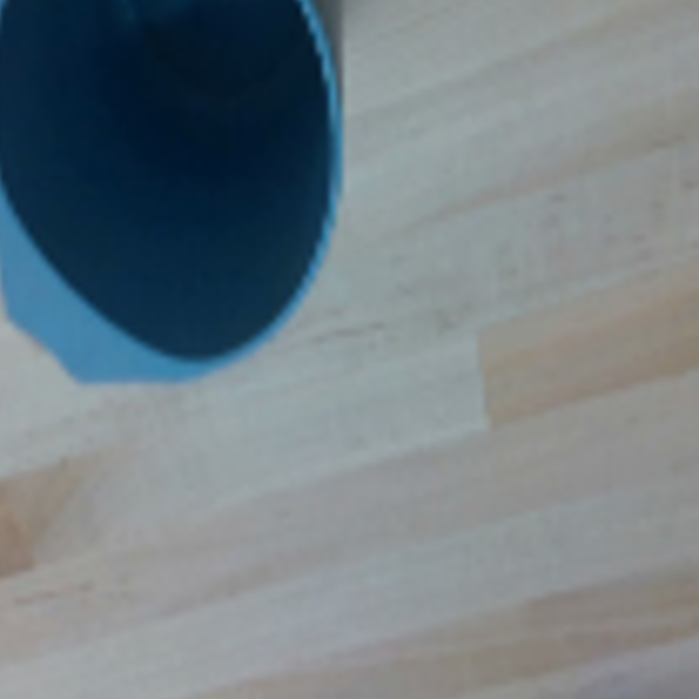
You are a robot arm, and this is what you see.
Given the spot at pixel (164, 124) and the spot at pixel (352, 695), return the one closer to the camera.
the spot at pixel (164, 124)
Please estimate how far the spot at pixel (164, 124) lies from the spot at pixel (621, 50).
149 millimetres
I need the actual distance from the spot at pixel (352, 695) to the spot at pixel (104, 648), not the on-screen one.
114 millimetres
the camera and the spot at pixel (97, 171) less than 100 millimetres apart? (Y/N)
N
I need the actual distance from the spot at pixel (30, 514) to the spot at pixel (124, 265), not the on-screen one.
166 millimetres
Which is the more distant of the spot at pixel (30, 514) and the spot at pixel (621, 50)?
the spot at pixel (30, 514)
